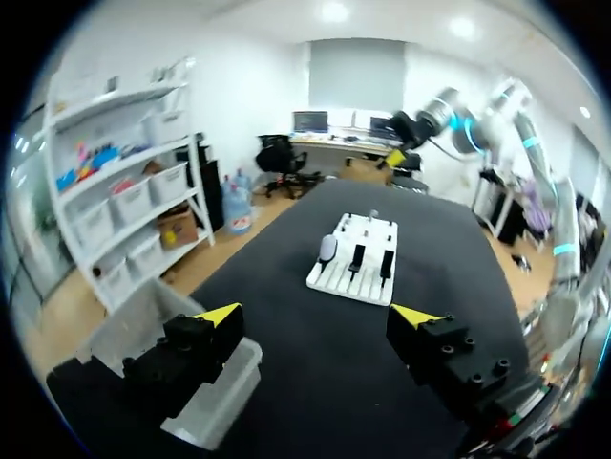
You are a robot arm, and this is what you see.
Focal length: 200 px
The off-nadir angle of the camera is 59°.
